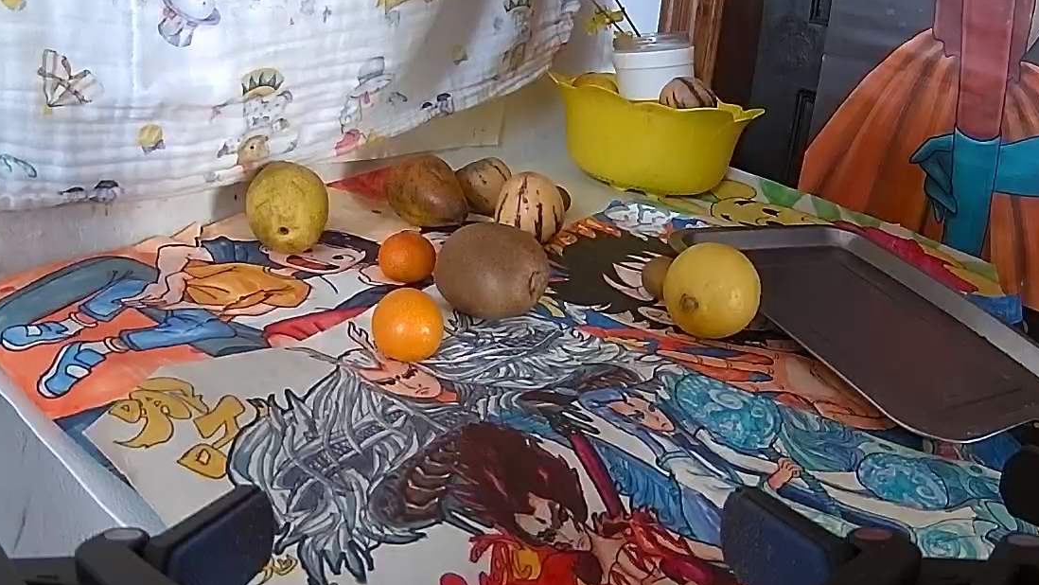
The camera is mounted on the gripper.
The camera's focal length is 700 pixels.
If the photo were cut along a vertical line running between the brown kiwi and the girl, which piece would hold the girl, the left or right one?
Right.

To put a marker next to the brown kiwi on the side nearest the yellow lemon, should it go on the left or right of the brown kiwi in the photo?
Right.

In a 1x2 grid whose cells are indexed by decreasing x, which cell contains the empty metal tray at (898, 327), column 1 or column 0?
Column 0.

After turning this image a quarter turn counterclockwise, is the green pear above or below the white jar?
Below.

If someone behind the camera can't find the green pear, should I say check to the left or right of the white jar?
Left.

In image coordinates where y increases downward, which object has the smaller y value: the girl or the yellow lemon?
The girl.

